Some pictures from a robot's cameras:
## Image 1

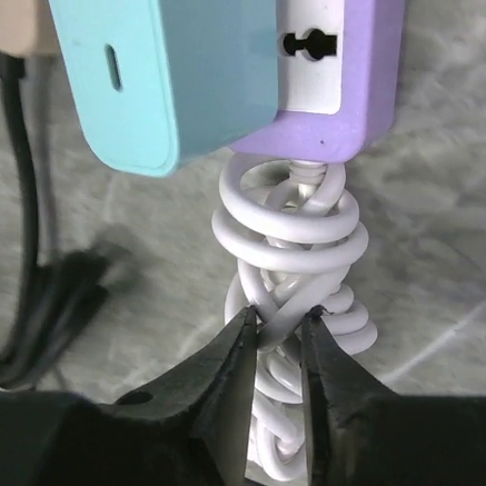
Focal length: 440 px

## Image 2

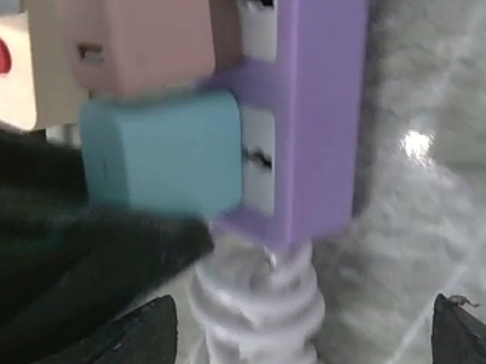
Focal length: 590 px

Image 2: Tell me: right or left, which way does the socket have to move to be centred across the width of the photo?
Right.
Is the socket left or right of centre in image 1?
Right.
